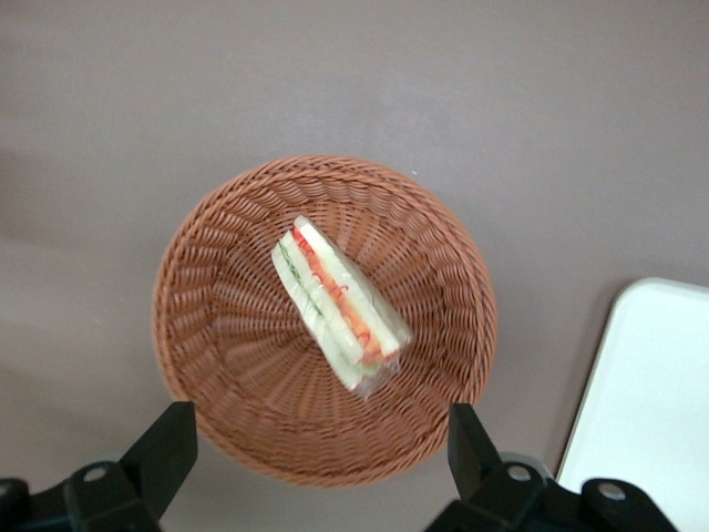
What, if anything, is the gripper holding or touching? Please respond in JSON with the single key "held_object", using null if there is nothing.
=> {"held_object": null}
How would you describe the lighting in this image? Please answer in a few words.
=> Soft, fairly even lighting
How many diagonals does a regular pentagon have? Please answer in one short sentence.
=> A regular pentagon has five diagonals.
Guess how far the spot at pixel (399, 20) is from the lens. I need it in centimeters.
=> roughly 37.0 centimeters
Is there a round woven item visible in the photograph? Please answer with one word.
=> Yes
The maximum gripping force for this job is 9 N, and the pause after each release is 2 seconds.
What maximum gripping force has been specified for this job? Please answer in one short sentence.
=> The maximum gripping force is 9 N.
